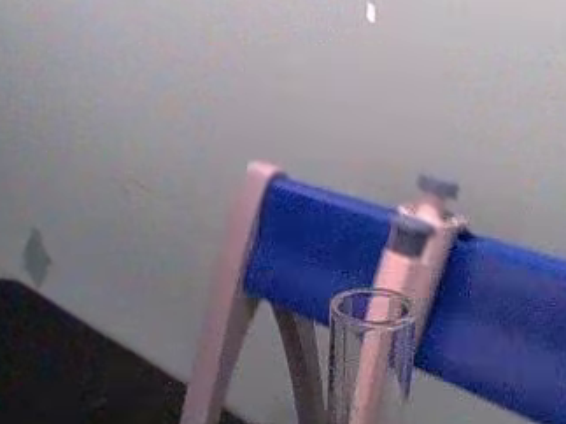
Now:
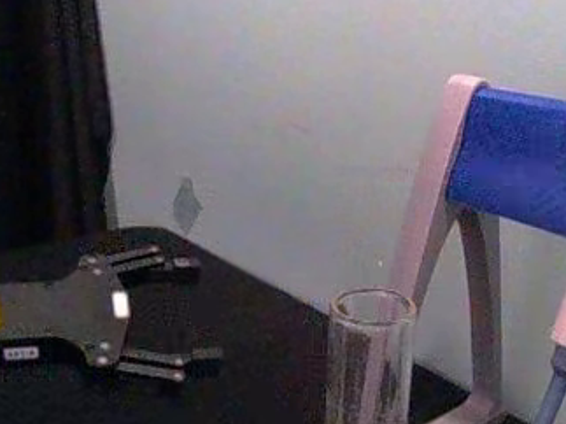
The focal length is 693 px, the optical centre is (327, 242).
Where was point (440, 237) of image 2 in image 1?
[244, 322]
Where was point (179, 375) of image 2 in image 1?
out of view
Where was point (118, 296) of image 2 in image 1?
out of view
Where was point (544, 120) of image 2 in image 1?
[331, 215]
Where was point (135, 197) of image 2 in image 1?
out of view
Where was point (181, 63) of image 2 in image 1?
[24, 112]
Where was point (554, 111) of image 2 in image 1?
[340, 207]
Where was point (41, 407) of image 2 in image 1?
out of view
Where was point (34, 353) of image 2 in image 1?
out of view
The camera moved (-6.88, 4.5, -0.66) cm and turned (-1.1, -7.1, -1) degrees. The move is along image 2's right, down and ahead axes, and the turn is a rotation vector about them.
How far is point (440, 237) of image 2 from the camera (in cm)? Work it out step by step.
Match in image 1: (244, 322)
Lens distortion: small
Corrected for the turn = (244, 322) rotated by (1.1, 7.1, 1) degrees = (329, 307)
Parallax in x = 329 - 440 = -111 px
Pixels from centre = 329 - 327 = 2 px
Depth = (focal length * move right - pixels from centre * move ahead) / parallax = (693 * (-6.88) - 2 * (-0.66)) / (-111) = (-4767.84 - (-1.32)) / (-111) = -4766.52 / (-111) = 42.9 cm
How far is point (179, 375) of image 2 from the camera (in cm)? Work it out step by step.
Match in image 1: out of view, so can't triangulate
Depth by eye ~ 38.6 cm
